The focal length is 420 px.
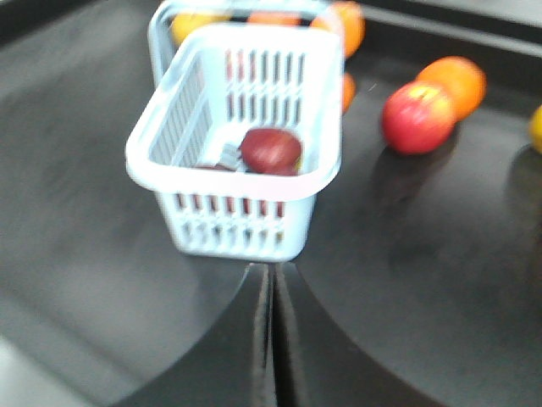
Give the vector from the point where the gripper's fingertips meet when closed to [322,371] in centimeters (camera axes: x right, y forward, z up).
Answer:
(0.8, -5.3, 0.1)

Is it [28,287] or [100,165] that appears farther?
[100,165]

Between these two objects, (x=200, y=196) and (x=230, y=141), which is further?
(x=230, y=141)

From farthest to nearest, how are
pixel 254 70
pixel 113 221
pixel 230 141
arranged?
pixel 230 141 > pixel 254 70 > pixel 113 221

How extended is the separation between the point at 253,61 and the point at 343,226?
0.251 m

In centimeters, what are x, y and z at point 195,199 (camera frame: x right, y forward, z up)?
(-7.6, 42.1, -1.0)

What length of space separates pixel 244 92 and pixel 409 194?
26.7 cm

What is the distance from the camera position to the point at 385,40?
2.549 feet

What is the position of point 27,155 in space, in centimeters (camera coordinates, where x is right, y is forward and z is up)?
(-35.2, 61.5, 5.0)

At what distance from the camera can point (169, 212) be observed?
43.0 centimetres

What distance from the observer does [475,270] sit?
1.559 feet

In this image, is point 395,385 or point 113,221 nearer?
point 395,385

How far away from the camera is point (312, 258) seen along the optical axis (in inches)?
19.24

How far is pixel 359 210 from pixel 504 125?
1.011 ft

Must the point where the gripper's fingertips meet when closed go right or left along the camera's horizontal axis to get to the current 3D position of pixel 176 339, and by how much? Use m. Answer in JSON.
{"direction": "left", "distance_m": 0.094}

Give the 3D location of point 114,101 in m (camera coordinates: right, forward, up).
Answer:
(-0.261, 0.708, 0.149)

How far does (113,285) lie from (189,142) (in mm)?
192

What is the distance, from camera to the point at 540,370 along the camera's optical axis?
0.397 m

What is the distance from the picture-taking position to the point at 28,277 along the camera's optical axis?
47.0cm

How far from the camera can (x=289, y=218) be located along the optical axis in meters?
0.417

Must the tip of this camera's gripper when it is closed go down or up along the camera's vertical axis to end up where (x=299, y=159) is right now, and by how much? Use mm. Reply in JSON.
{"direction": "up", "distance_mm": 69}

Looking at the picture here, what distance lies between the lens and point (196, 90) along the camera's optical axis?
21.62 inches

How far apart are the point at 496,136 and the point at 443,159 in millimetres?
110

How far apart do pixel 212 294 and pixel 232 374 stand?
403 mm

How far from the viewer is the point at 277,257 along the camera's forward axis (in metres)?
0.474

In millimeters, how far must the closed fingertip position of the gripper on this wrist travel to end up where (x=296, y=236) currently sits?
329

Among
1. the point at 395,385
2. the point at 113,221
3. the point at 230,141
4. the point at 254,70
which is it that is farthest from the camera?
the point at 230,141
